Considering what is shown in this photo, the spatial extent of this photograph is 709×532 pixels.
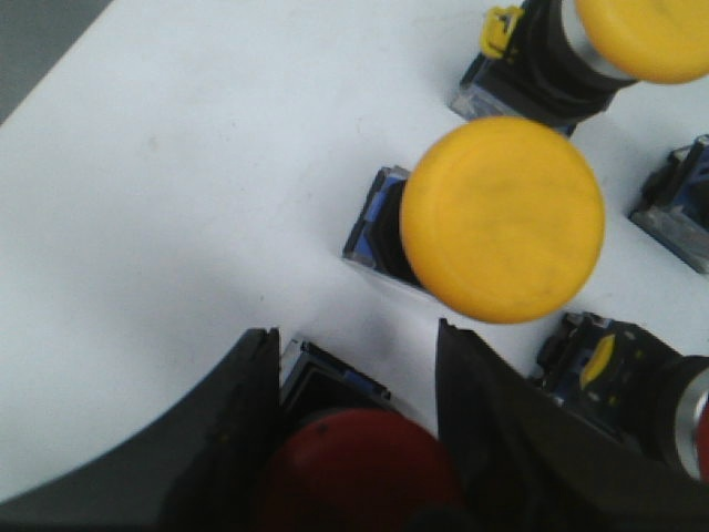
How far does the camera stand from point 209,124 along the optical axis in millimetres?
165

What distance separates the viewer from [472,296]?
0.096 metres

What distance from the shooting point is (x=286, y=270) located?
166 mm

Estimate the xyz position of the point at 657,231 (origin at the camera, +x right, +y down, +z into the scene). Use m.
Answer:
(0.097, -0.003, 0.177)

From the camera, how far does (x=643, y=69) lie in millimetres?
107

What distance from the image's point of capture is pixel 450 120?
0.577 ft

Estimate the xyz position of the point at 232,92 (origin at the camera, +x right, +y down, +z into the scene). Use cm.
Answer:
(-3.8, -4.5, 16.7)

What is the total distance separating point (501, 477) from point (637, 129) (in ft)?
0.474

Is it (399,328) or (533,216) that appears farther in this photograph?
(399,328)

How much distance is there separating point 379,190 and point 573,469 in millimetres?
93

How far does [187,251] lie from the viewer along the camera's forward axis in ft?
0.531

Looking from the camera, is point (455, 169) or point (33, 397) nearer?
point (455, 169)

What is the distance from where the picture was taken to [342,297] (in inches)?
6.60

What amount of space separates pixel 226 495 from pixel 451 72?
0.467ft

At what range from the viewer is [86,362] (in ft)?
0.512

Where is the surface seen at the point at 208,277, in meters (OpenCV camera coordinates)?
(-0.044, 0.011, 0.162)

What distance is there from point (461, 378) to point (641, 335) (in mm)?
57

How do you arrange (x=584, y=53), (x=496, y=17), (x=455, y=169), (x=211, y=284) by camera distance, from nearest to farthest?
(x=455, y=169)
(x=584, y=53)
(x=496, y=17)
(x=211, y=284)

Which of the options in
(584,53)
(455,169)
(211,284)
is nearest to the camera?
(455,169)

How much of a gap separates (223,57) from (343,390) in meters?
0.105

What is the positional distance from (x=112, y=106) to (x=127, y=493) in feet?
0.423

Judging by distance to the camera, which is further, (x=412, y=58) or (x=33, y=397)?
(x=412, y=58)

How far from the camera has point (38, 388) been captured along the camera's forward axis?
0.154 meters
